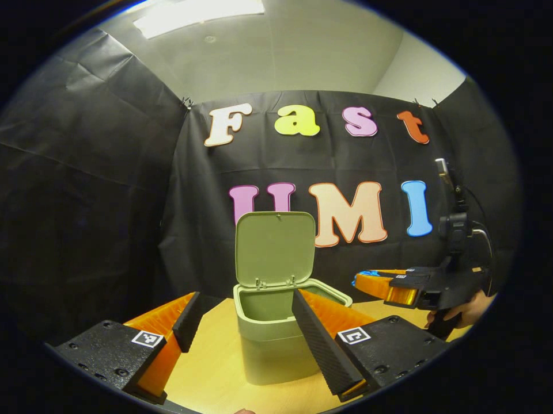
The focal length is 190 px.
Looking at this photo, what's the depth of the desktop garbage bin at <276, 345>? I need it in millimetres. About 201mm.
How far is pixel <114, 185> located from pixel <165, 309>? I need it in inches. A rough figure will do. About 24in.
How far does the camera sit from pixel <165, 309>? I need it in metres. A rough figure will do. About 0.09m.
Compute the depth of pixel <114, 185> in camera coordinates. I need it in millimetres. About 439mm.
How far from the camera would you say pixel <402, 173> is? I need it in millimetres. About 716mm.
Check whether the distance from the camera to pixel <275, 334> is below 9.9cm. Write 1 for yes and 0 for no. 0
